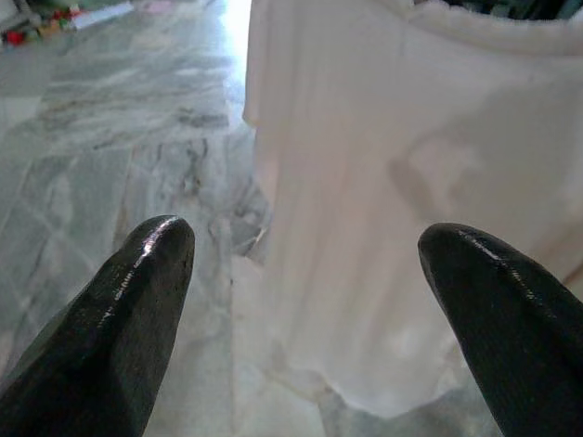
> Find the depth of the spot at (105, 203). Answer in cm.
Roughly 100.6 centimeters.
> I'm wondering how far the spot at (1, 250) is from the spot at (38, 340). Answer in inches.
43.3 inches or so.
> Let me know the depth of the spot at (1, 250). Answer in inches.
36.4 inches or so.
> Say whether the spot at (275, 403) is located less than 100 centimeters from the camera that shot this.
Yep
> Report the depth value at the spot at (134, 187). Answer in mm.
1038 millimeters or so.
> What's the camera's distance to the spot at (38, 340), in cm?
It's about 6.4 centimeters away.
